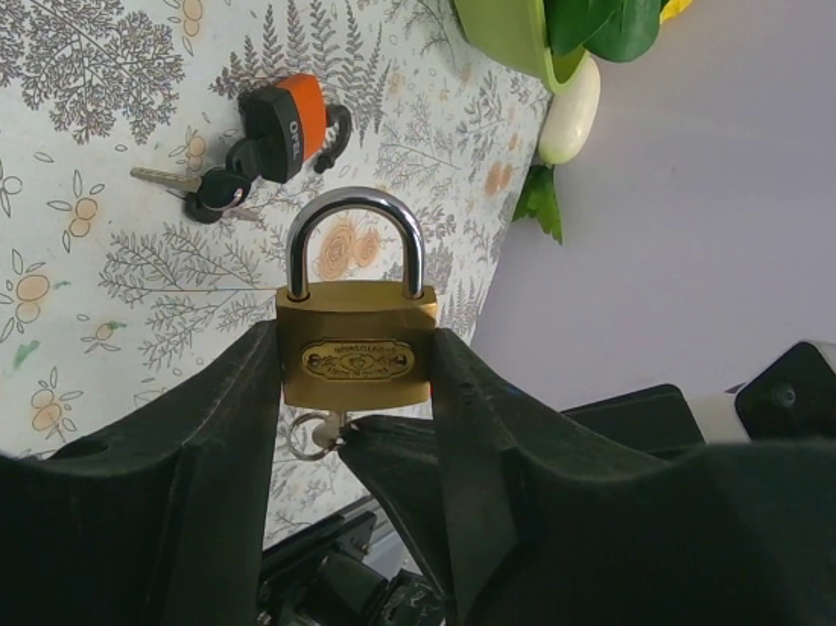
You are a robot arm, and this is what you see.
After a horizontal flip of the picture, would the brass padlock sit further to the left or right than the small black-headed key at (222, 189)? Left.
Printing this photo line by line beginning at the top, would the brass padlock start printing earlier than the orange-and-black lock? No.
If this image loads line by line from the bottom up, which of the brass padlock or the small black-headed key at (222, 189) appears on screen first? The brass padlock.
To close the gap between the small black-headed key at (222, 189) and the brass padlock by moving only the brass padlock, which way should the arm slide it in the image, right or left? Left.
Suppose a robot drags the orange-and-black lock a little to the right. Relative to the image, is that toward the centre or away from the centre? Toward the centre.
